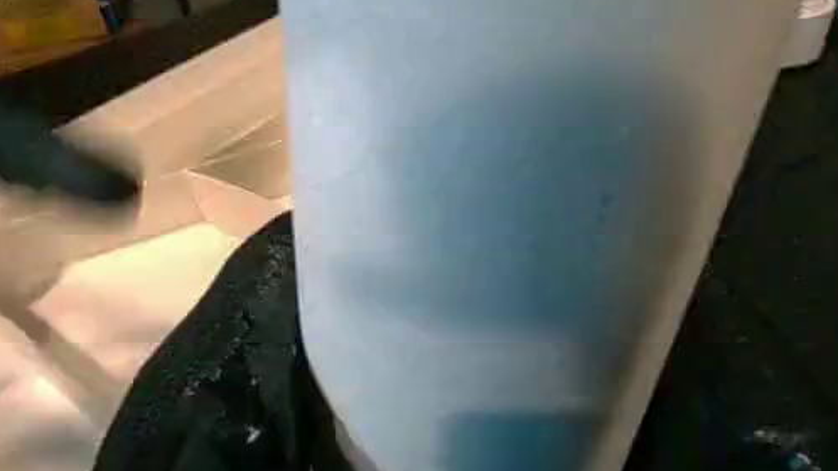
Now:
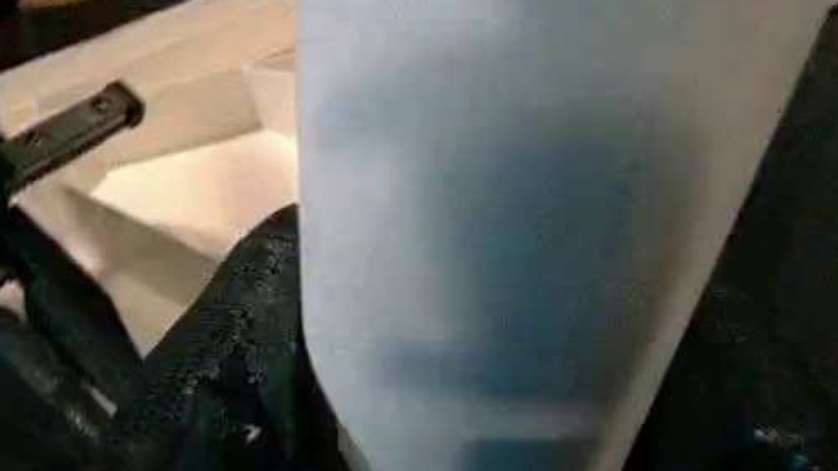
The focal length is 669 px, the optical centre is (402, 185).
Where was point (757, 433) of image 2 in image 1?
on the gripper
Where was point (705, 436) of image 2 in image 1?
on the gripper
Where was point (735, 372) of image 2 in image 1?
on the gripper
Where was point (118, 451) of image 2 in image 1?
on the gripper
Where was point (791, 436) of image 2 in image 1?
on the gripper
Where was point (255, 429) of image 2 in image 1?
on the gripper
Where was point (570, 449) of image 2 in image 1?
on the gripper
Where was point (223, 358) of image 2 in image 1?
on the gripper
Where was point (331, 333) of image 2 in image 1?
on the gripper
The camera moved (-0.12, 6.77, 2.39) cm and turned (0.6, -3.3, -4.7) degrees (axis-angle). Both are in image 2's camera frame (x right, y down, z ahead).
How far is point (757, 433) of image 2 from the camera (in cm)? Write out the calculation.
In image 1: it moves with the camera, so can't triangulate
Depth by eye ≈ 6.2 cm
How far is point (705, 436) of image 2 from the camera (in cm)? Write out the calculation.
In image 1: it moves with the camera, so can't triangulate
Depth by eye ≈ 6.7 cm
